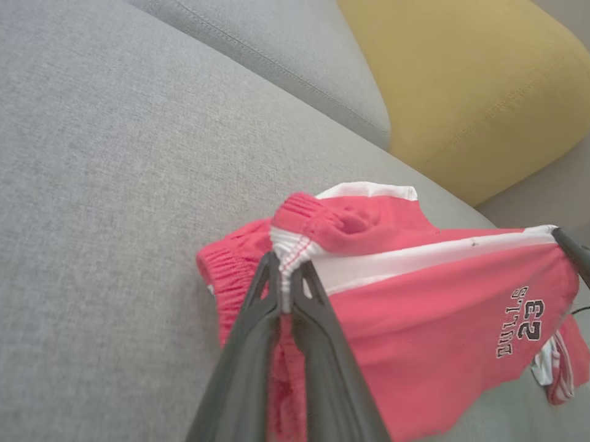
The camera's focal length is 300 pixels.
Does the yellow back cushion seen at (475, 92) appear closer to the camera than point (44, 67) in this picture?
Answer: No.
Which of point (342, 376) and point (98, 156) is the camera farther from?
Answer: Point (98, 156).
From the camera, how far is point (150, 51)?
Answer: 245 millimeters.
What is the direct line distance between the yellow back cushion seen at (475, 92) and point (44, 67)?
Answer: 694 millimeters.
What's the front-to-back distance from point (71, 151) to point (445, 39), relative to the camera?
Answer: 550 millimeters.
